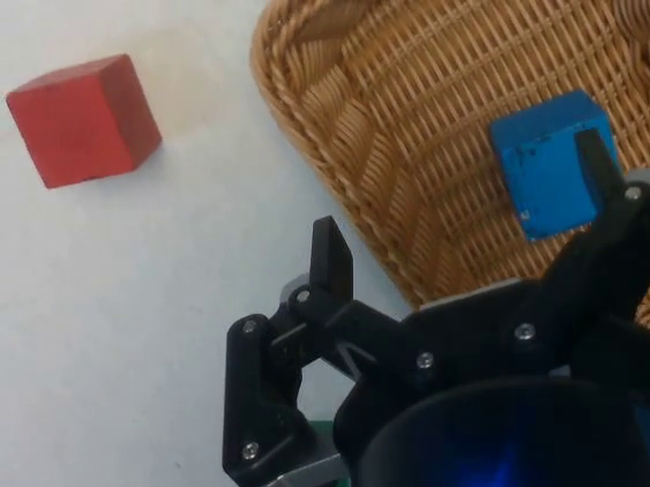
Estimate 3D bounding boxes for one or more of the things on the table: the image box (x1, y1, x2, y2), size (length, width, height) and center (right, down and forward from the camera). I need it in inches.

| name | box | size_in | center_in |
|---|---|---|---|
| red cube | [7, 55, 162, 188] | [2.0, 2.0, 2.0] | [-4.7, -2.6, 14.8] |

